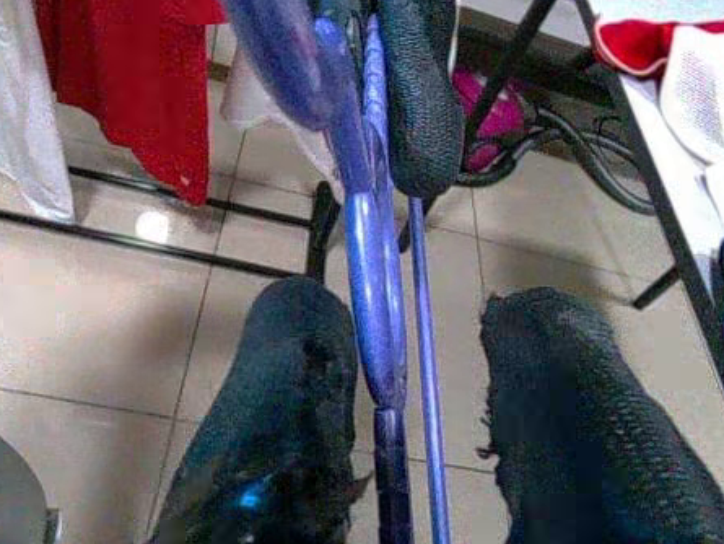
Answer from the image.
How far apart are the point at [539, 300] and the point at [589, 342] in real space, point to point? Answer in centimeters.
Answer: 1.3cm.
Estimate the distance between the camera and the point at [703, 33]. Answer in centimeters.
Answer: 56.3cm.
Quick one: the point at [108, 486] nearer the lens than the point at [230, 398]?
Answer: No.
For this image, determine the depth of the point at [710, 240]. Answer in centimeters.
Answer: 44.7cm.
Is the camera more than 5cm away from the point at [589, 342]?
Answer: Yes.
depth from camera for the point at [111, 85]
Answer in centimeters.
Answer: 91.0cm.
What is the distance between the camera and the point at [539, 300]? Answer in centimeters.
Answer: 9.0cm.
